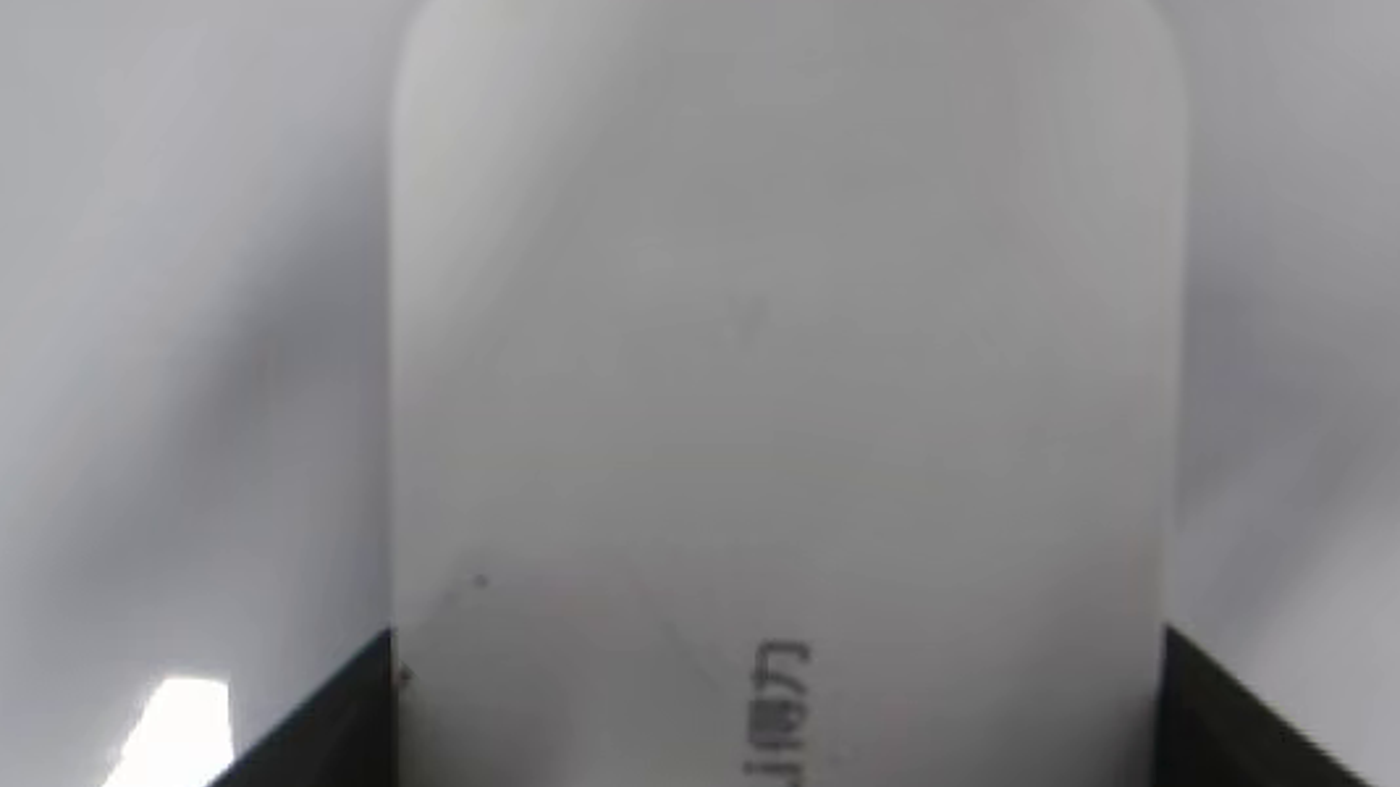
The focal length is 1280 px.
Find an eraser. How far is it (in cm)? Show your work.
Location: (777, 541)
Opposite edges: (394, 516), (1167, 516)
Size in pixels = 1167 − 394 = 773 px
True size ≈ 6.1 cm
Distance from the camera = focal length × true size / size in pixels = 1280 × 6.1 / 773 = 10.1 cm
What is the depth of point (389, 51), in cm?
12.7
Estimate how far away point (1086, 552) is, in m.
0.102
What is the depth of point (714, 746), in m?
0.102
